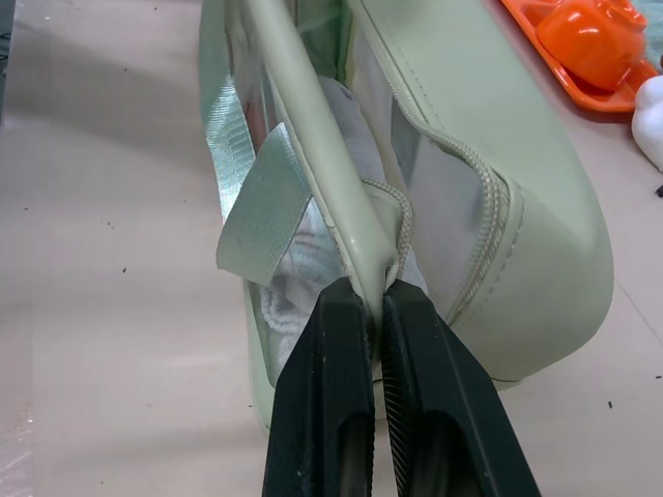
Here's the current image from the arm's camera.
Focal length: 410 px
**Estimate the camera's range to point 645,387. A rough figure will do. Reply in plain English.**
From the lens, point 645,387 is about 24 cm away.

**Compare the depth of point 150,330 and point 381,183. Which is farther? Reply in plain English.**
Comparing how far point 150,330 and point 381,183 are from the camera, the farther is point 150,330.

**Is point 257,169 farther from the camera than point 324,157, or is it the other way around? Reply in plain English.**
Of point 257,169 and point 324,157, the camera is farther from point 257,169.

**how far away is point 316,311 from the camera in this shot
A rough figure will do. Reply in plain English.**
Looking through the camera, point 316,311 is about 8 cm away.

